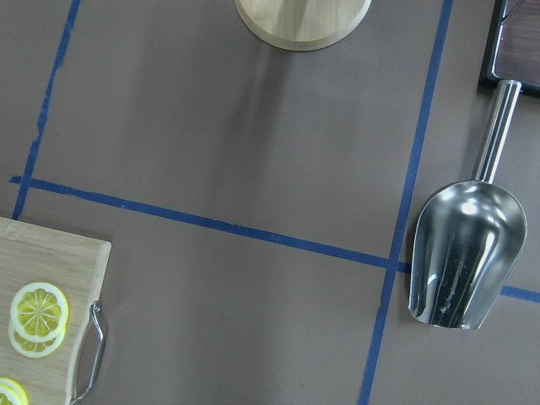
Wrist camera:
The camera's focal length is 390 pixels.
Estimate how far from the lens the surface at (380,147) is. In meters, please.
about 0.407 meters
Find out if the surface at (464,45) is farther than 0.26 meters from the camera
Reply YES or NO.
YES
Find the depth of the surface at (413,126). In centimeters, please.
about 40.8 centimeters
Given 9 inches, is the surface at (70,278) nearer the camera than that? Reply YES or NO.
NO
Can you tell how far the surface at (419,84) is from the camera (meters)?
about 0.411 meters
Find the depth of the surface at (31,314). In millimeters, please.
about 388 millimeters
